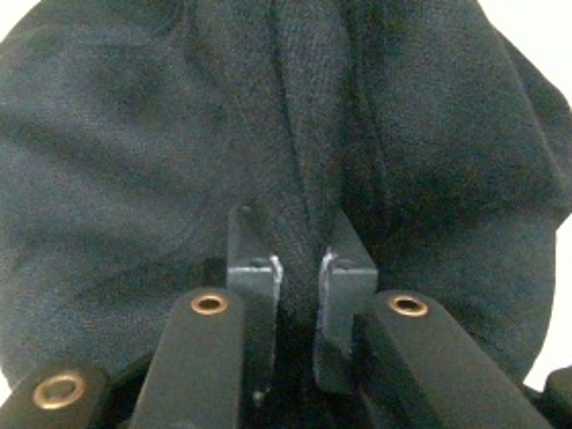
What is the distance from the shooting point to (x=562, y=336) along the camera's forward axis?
0.907 feet

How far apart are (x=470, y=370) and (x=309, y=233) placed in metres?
0.04

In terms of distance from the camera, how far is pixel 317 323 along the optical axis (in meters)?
0.09

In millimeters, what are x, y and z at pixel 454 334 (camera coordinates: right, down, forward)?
(25, 18, 69)

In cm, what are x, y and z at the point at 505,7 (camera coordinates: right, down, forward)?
(13.3, -12.7, 28.7)

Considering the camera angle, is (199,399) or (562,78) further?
(562,78)

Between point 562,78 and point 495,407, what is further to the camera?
point 562,78

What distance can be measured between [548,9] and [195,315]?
0.31 metres

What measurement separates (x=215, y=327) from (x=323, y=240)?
0.03m

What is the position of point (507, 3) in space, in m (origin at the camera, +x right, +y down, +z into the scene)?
(0.135, -0.130, 0.287)

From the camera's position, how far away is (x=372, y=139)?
5.75 inches

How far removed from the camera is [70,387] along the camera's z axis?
59mm

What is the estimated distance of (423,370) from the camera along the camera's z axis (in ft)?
0.20

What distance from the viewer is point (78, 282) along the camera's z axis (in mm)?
131

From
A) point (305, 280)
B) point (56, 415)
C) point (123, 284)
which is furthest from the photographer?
point (123, 284)

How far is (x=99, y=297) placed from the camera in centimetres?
12.6

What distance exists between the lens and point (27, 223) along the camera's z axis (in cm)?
14.4

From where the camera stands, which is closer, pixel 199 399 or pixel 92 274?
pixel 199 399

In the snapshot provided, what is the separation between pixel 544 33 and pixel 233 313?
300mm

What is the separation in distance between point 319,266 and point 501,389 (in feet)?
0.13

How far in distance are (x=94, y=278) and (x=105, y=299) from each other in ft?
0.03

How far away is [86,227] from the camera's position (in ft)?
0.48

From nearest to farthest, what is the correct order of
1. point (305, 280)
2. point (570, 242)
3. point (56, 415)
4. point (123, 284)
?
point (56, 415)
point (305, 280)
point (123, 284)
point (570, 242)
